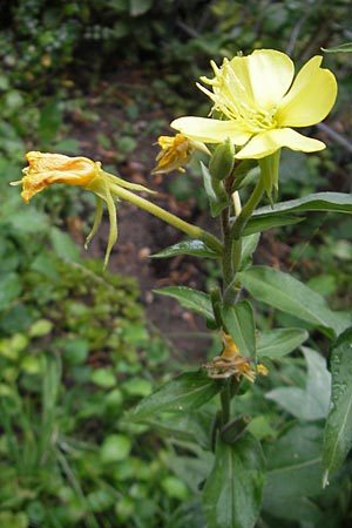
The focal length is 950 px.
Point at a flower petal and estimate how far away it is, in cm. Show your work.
Pixel: (277, 143)
Edges: (235, 156), (322, 141)
Apparent size = √((322 − 235)² + (156 − 141)²) = 88 px
Actual size ≈ 2.7 cm
Distance = focal length × actual size ÷ apparent size = 950 × 2.7 ÷ 88 = 29.1 cm
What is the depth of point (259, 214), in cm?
32.0
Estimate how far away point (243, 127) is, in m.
0.31
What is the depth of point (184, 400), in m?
0.35
